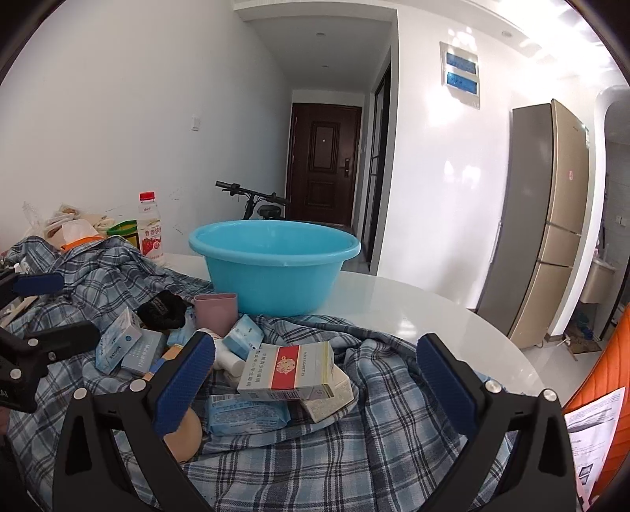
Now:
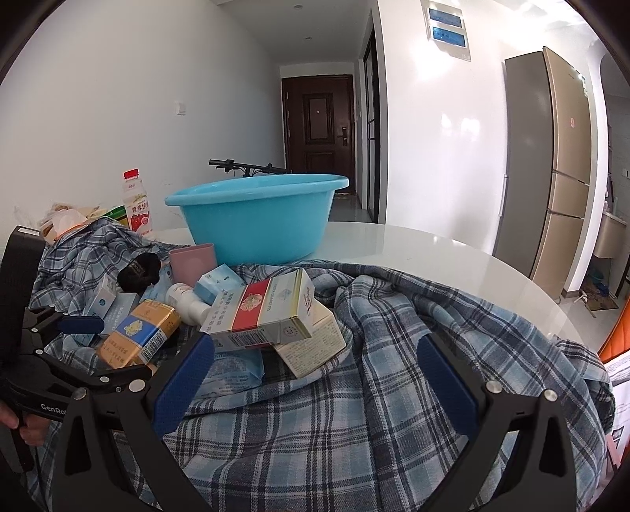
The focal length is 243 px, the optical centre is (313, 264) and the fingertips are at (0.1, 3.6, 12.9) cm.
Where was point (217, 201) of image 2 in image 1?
[244, 263]
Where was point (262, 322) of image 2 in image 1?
[299, 385]
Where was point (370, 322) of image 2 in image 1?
[373, 381]
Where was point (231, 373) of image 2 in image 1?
[262, 417]
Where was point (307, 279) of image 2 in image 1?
[331, 350]
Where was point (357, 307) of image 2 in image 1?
[363, 367]
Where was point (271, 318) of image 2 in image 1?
[305, 383]
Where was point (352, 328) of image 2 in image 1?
[358, 385]
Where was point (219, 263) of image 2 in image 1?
[240, 312]
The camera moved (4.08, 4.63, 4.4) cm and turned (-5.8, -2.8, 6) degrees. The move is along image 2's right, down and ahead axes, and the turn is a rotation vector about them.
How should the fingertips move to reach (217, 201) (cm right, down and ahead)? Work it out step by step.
In image 1: (244, 263)
Lens distortion: too large to triangulate
Estimated depth ≈ 25.1 cm
Right of the camera ≈ -10.7 cm
Down from the camera ≈ -7.0 cm
From the fingertips = (right, down, depth) - fingertips = (-10.7, -7.0, 25.1) - (0.1, 3.6, 12.9) = (-10.8, -10.6, 12.2) cm
Between the fingers? no
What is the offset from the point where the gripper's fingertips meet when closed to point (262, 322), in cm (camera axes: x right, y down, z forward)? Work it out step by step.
In image 1: (299, 385)
Lens distortion: small
Without the rotation = (299, 385) rotated by (5.8, 2.8, -6) degrees = (322, 356)
Shift in x = 322 - 262 = 60 px
Pixels from centre = 322 - 313 = 9 px
Depth = (focal length * move right - pixels from centre * move ahead) / shift = (243 * 4.08 - 9 * 4.4) / 60 = (991.44 - 39.6) / 60 = 951.84 / 60 = 15.9 cm
Right of the camera ≈ -3.4 cm
Down from the camera ≈ 3.9 cm
From the fingertips = (right, down, depth) - fingertips = (-3.4, 3.9, 15.9) - (0.1, 3.6, 12.9) = (-3.5, 0.3, 3.0) cm
Between the fingers? no
